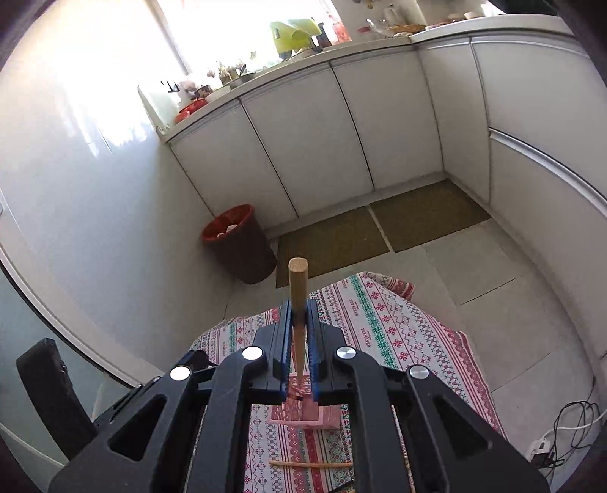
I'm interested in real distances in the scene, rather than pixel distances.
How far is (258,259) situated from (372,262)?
0.48m

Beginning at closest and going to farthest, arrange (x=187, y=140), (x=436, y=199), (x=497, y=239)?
(x=497, y=239) → (x=187, y=140) → (x=436, y=199)

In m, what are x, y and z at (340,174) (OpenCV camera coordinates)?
(0.186, -0.349, 1.023)

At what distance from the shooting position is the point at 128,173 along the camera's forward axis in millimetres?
630

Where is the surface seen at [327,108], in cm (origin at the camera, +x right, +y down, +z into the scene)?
(11.4, -58.5, 82.9)

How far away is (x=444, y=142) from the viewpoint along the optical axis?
0.86 m

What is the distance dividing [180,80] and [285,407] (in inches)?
66.58

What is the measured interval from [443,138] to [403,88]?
30.0 centimetres

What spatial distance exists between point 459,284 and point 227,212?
3.305 ft

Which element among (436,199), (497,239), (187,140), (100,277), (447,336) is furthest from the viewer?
(436,199)

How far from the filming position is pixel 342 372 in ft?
0.22

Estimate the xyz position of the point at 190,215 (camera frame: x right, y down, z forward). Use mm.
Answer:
(-487, -155, 955)

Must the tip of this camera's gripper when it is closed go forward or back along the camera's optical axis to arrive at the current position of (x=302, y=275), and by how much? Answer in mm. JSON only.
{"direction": "back", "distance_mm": 18}

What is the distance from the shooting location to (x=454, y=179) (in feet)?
3.09

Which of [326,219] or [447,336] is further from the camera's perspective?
[326,219]

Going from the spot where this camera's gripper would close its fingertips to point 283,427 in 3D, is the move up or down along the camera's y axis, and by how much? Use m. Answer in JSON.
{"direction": "down", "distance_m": 0.264}

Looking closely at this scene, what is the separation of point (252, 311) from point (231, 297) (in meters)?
0.17

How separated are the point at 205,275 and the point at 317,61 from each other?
3.291 feet

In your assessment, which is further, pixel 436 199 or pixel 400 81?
pixel 436 199

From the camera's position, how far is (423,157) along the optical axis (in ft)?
3.13

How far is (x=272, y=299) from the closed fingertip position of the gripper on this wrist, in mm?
830

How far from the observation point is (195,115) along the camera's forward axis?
80.7cm

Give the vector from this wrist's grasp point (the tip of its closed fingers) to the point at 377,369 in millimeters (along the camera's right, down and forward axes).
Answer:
(23, 1, -65)

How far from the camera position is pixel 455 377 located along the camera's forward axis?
0.26m

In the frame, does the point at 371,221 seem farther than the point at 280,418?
Yes

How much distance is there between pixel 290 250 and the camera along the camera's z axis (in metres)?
1.13

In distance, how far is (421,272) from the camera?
29.03 inches
